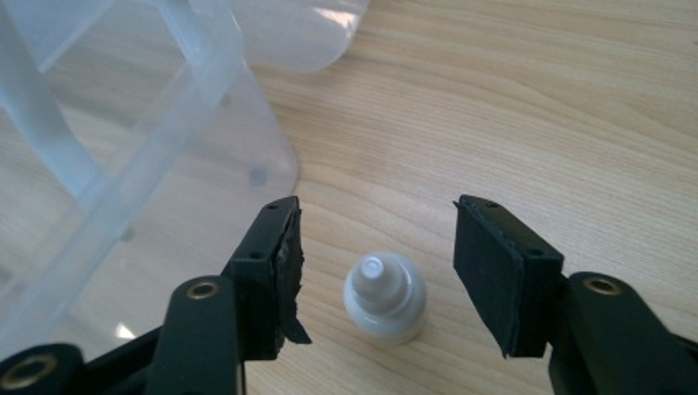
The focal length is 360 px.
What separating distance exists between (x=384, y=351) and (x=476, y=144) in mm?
123

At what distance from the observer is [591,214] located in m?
0.176

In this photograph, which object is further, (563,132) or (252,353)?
(563,132)

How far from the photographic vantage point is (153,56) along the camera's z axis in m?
0.290

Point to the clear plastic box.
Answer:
[165,124]

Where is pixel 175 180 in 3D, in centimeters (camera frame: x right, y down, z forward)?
(-11.2, -1.2, 23.1)

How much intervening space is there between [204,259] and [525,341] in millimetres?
175

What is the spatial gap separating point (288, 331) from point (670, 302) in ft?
0.566

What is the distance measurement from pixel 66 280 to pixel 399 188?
0.495ft

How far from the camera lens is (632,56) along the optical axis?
0.210m

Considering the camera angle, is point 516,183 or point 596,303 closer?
point 596,303

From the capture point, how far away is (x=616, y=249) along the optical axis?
167 millimetres

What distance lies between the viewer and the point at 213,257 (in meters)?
0.202

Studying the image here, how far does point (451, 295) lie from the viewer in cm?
17.1

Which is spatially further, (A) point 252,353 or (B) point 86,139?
(B) point 86,139

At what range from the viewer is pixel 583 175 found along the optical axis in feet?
0.608

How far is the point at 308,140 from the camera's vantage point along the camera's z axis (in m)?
0.227

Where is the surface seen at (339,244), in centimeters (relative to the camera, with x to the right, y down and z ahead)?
(-0.4, 2.5, 19.3)

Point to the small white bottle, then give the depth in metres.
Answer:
(384, 298), 0.106 metres
